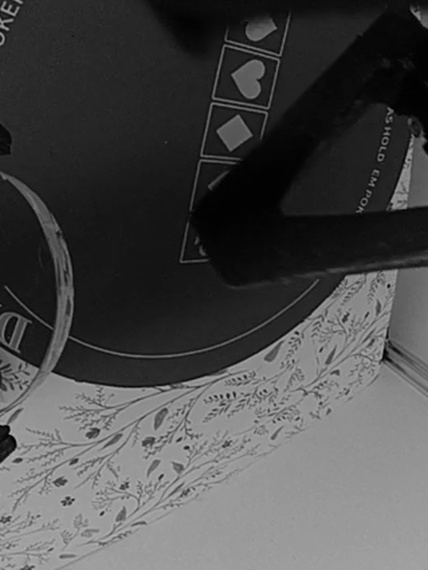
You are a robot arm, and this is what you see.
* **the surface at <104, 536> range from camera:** 20.5 in.
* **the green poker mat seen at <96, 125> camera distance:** 11.2 in.
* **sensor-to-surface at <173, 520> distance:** 22.2 in.
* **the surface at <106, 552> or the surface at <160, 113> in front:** The surface at <160, 113>.
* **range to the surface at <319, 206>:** 17.3 in.
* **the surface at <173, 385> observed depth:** 17.8 in.
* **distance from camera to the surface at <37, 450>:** 15.5 in.
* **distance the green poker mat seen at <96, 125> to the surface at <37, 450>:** 11.7 in.
